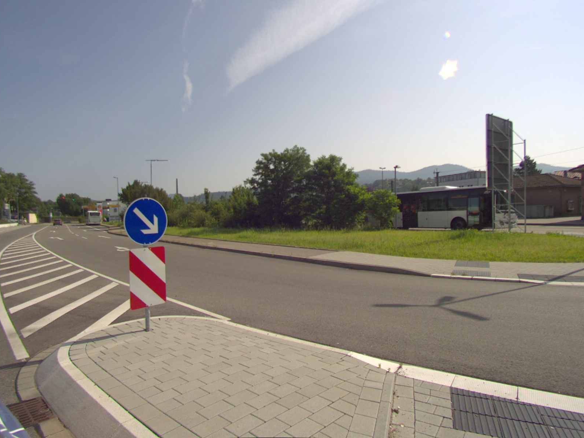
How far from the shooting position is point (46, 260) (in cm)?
1416

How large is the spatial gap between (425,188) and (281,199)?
11.1 m

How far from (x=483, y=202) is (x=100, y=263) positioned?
2376cm

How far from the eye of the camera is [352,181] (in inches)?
1115

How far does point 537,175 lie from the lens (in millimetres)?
46666

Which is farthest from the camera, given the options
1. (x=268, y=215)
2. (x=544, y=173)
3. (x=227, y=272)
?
(x=544, y=173)

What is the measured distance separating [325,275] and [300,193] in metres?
20.3

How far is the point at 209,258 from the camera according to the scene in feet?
47.3

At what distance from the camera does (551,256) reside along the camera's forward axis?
37.4ft

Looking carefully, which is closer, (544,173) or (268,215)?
(268,215)

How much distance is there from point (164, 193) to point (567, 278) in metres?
51.1

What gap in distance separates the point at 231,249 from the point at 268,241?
2.35m

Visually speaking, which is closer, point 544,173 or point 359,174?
point 359,174

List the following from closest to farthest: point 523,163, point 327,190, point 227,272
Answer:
1. point 227,272
2. point 523,163
3. point 327,190

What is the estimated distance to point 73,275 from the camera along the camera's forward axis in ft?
33.7

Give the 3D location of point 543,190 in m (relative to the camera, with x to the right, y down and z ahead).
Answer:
(28.79, -3.22, 43.10)

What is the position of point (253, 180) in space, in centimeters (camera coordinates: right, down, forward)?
(-346, -333, 3235)

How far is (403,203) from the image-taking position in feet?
94.3

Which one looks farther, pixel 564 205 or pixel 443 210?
pixel 564 205

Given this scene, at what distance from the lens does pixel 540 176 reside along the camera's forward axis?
4592 centimetres

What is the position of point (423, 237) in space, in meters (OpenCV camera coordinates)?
(6.14, 0.83, 17.39)

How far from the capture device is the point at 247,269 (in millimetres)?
11266

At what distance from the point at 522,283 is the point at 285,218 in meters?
23.0
